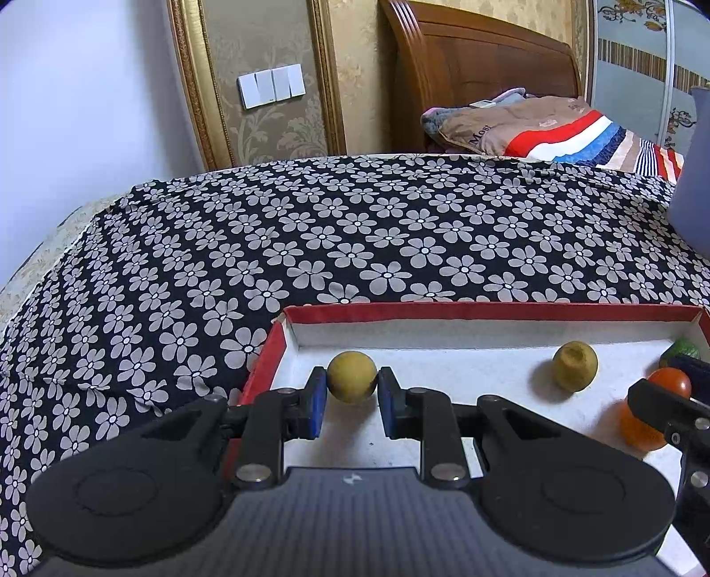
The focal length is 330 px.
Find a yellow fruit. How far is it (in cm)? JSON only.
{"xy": [352, 377], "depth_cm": 14.4}
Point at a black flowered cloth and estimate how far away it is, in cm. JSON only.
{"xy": [309, 230], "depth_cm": 32.1}
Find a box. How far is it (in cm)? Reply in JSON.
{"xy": [488, 308], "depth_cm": 17.4}
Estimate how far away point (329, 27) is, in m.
0.68
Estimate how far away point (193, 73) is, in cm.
56.2
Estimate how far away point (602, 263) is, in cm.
25.0
